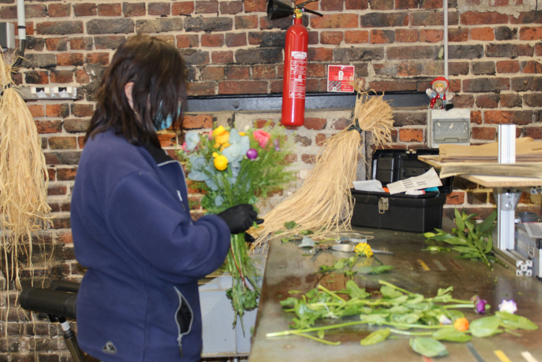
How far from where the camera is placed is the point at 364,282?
1.33m

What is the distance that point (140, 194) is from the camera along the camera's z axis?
3.22 ft

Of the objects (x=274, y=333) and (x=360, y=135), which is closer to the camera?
(x=274, y=333)

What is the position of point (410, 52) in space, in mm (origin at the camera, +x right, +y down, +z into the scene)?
(803, -736, 2339)

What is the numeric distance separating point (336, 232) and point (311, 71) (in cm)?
97

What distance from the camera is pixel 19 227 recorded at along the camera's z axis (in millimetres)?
2317

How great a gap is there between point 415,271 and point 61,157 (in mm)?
2065

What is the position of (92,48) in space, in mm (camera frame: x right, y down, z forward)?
(-1040, -770, 2377)

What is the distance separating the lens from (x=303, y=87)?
223 cm

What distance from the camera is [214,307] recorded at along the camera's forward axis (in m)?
2.31

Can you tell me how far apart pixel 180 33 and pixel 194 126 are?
54cm

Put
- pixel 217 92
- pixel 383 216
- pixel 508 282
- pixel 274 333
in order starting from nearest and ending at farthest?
pixel 274 333, pixel 508 282, pixel 383 216, pixel 217 92

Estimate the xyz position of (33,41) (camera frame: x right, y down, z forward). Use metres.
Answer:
(-1.37, -0.81, 2.36)

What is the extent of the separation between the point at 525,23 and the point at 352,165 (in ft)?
4.29

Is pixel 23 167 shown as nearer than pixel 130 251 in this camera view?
No

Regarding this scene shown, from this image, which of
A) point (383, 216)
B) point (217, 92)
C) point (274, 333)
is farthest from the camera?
point (217, 92)

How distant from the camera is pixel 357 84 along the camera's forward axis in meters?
2.33

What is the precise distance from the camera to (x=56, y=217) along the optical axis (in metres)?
2.44

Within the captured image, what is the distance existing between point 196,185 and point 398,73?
148cm

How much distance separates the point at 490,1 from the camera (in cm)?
230

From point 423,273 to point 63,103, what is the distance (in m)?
2.15

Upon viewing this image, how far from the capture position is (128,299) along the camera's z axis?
110 centimetres

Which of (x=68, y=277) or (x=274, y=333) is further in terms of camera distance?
(x=68, y=277)
